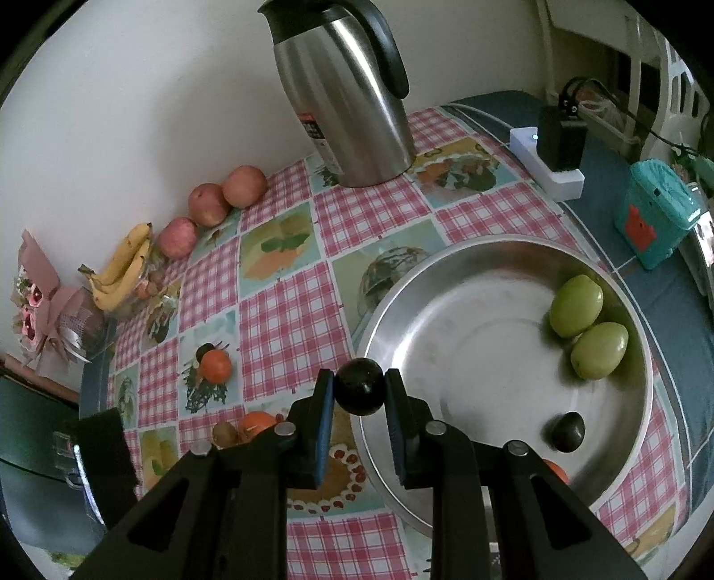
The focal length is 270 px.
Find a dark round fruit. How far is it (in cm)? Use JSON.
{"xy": [360, 386], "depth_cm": 11.0}
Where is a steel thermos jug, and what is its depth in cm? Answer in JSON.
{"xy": [348, 103], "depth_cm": 22.9}
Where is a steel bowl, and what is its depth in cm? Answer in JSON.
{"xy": [451, 268], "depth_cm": 20.9}
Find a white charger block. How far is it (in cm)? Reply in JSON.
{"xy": [565, 184], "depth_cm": 20.1}
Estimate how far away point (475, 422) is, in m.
0.175
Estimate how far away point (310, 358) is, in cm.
24.6
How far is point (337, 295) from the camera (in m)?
0.266
